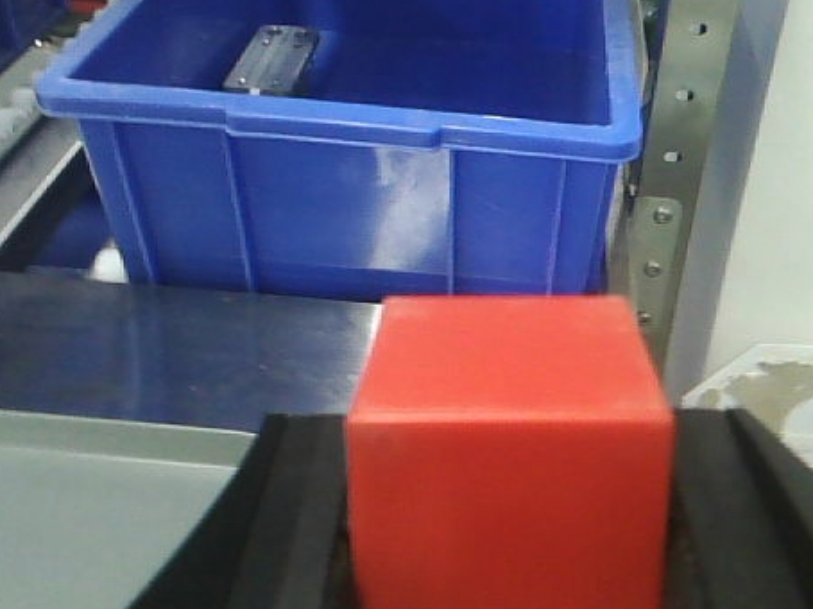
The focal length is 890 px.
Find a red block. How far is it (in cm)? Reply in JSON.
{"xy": [513, 439], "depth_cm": 9.0}
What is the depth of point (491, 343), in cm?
10.8
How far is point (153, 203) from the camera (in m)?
0.545
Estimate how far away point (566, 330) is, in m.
0.113
